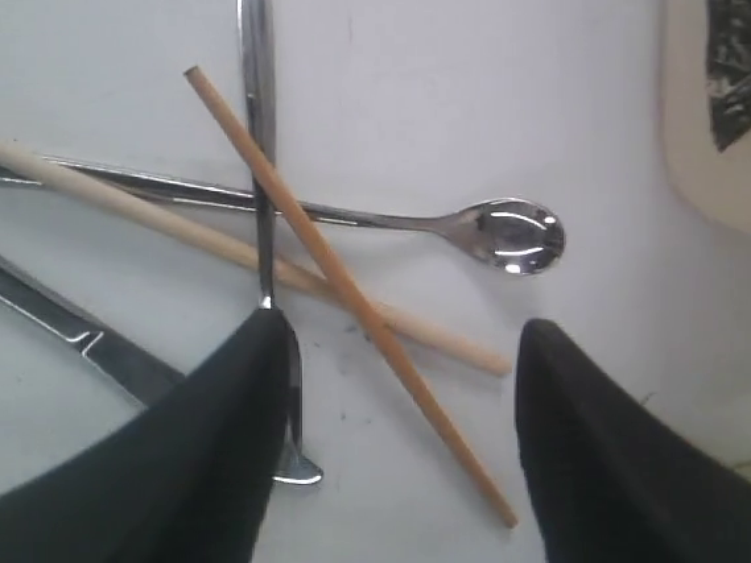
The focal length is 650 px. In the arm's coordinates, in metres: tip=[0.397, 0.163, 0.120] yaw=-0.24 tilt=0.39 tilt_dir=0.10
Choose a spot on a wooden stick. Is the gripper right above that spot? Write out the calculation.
Wooden stick: pixel (268, 179)
Spot straight below the gripper: (288, 238)
Offset right in the image ≈ -0.007 m
Offset up in the image ≈ 0.022 m
Image right, in the arm's axes = (cos(yaw), sin(yaw)) = (cos(-0.24), sin(-0.24)) = (0.971, -0.238)
Image up, in the arm's axes = (-sin(yaw), cos(yaw)) = (0.238, 0.971)
Move = offset right × image right + offset up × image up = -0.007 × (0.971, -0.238) + 0.022 × (0.238, 0.971) = (-0.002, 0.023) m
New position = tip + move = (0.397, 0.163) + (-0.002, 0.023) = (0.395, 0.186) m
Length of the move = √((-0.002)² + 0.023²) = 0.023 m
Lined up (within 0.02 m)? 0.023 ≥ 0.02, so no
